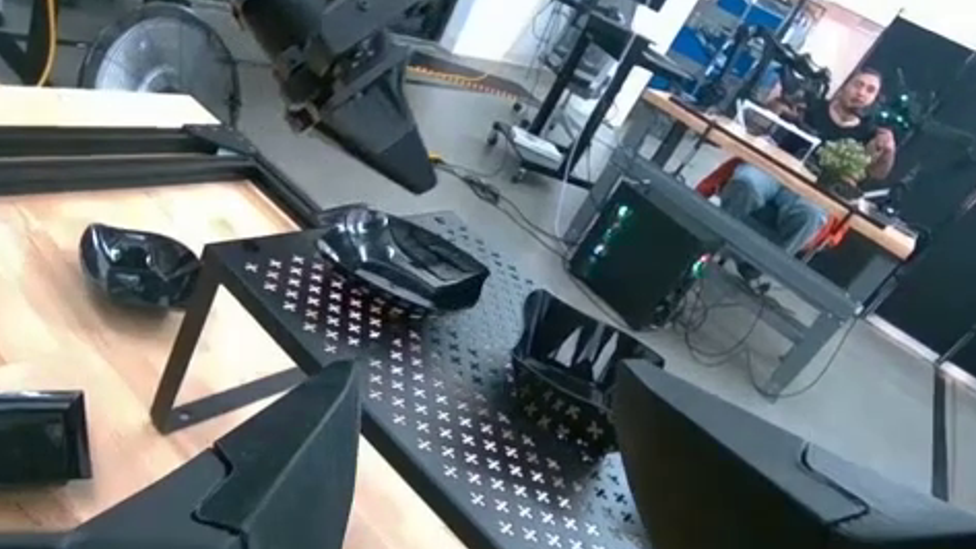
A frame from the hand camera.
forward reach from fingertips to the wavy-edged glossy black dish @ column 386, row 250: 25.3cm
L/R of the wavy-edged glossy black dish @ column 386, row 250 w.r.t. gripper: Left
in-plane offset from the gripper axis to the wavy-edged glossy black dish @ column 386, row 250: 3.7cm to the left / 6.4cm down
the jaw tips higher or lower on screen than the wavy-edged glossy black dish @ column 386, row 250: Lower
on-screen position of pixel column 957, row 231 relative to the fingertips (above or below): Above
